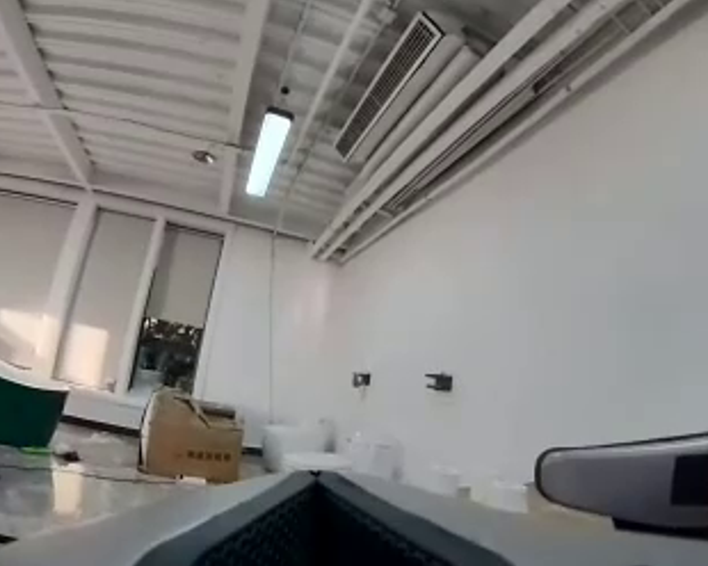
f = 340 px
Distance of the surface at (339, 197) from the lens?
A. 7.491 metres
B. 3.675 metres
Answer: B
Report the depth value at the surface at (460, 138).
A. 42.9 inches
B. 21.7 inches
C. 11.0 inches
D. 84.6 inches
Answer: D
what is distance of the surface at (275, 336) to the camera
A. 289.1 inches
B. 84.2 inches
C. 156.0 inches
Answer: C
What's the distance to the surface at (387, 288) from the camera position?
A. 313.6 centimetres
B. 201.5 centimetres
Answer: A
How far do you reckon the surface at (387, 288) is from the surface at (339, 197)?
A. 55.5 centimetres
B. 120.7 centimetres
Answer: B
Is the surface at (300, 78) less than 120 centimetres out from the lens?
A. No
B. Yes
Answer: A
